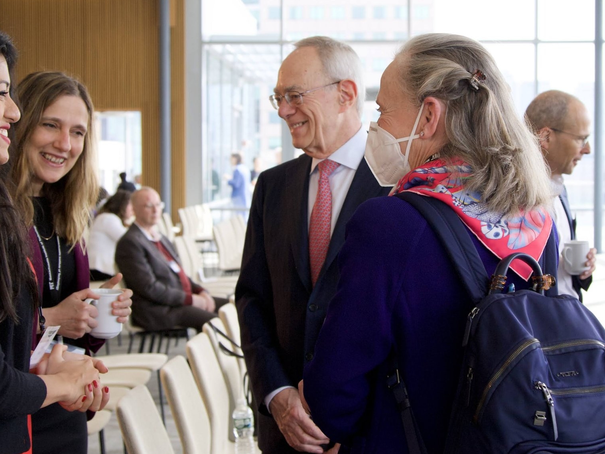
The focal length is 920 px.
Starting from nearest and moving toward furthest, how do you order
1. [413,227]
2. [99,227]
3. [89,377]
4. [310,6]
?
[413,227]
[89,377]
[99,227]
[310,6]

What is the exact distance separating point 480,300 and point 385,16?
1550 centimetres

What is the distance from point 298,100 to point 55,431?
1.03 m

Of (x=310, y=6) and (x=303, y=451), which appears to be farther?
(x=310, y=6)

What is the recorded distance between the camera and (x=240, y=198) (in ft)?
55.7

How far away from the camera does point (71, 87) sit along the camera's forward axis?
236 centimetres

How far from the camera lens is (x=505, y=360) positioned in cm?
129

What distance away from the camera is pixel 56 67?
55.2 ft

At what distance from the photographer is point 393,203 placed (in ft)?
4.77

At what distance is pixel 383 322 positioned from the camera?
1428 mm

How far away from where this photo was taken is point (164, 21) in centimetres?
1648

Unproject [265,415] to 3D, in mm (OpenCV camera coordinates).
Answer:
(-90, 455, 2222)

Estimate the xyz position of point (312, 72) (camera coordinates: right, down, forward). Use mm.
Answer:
(27, -392, 2333)

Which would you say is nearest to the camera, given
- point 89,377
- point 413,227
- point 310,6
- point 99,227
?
point 413,227

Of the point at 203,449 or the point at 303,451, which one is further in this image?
the point at 203,449

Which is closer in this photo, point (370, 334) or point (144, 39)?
point (370, 334)

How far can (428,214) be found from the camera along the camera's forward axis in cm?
143

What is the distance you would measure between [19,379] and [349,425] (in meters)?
0.60

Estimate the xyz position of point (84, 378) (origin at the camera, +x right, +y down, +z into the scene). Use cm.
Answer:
(-44, 31, 186)

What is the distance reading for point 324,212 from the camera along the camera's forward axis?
88.9 inches

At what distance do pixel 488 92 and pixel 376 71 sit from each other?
15.5m

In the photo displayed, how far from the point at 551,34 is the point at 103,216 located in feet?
36.9

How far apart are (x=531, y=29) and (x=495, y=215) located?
15439 millimetres
